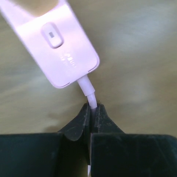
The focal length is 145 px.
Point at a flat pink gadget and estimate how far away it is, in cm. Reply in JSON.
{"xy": [55, 40], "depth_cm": 9.9}
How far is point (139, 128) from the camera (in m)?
0.160
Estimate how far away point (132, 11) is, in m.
0.132
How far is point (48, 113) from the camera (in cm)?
14.8
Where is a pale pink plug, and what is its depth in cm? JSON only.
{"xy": [87, 86], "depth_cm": 12.2}
